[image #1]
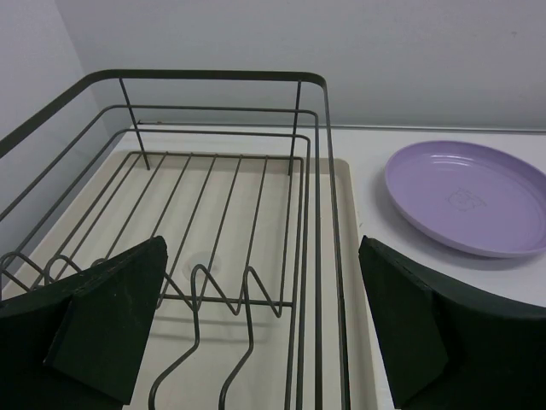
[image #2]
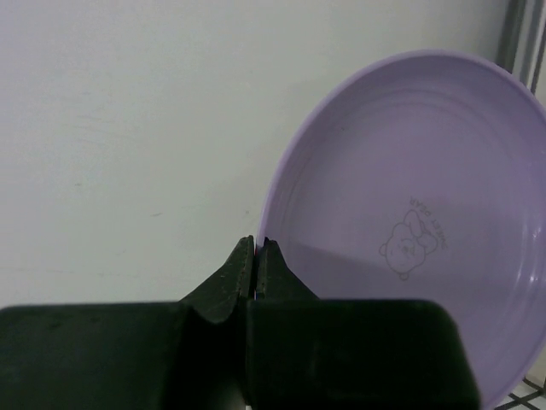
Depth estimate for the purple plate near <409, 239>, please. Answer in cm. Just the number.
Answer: 17.2
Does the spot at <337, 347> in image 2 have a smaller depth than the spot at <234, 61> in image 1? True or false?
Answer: True
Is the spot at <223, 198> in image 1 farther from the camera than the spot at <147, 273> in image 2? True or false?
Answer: True
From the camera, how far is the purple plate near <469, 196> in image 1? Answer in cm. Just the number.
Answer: 41.5
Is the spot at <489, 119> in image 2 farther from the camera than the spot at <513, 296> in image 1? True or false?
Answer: False
